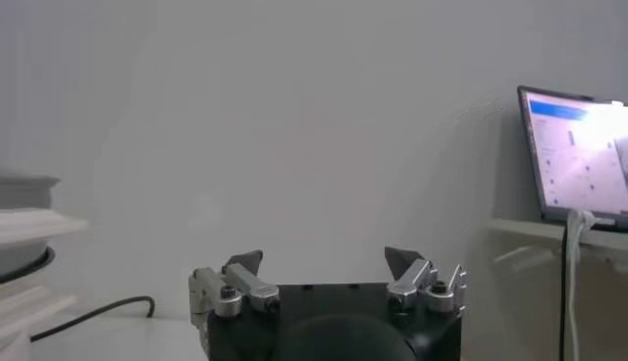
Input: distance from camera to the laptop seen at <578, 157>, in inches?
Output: roughly 22.5 in
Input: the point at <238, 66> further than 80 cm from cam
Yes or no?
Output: no
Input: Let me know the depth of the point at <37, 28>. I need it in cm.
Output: roughly 51.8 cm
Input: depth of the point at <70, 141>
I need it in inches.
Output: roughly 20.6 in
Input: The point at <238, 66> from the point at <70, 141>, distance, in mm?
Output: roughly 303 mm
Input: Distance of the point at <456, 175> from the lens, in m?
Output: roughly 0.622 m
